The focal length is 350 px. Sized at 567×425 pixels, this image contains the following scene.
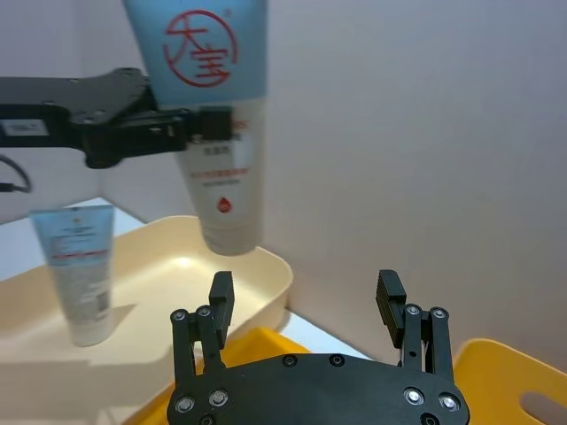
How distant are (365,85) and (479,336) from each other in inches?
11.07

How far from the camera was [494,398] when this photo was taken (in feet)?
1.101

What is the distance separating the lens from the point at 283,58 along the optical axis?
0.395 meters

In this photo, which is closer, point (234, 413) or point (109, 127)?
point (234, 413)

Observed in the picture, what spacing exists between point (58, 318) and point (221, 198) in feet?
1.202

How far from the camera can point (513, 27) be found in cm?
26.3

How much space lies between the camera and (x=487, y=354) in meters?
0.327

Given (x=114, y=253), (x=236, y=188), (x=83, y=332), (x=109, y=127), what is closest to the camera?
(x=109, y=127)

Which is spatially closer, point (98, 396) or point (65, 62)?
point (98, 396)

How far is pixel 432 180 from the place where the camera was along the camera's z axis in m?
0.335

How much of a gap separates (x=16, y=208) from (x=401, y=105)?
2.398 ft

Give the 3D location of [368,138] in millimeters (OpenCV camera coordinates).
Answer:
(87, -77, 362)

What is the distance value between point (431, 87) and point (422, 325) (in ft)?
0.794

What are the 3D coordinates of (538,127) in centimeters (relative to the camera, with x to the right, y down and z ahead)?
(20.0, -6.8, 27.2)

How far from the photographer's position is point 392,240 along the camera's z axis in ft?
1.251

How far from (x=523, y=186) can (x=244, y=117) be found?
0.244 meters

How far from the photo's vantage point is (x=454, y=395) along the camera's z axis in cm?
11.0

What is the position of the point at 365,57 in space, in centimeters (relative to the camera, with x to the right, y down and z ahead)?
(7.8, -15.2, 33.8)

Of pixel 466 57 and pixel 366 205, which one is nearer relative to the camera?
pixel 466 57

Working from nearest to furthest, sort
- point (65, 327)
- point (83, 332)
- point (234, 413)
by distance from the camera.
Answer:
point (234, 413) < point (83, 332) < point (65, 327)

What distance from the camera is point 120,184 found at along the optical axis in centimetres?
73.2

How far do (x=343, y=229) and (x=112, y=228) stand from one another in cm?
26.8

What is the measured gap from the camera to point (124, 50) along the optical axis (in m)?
0.578
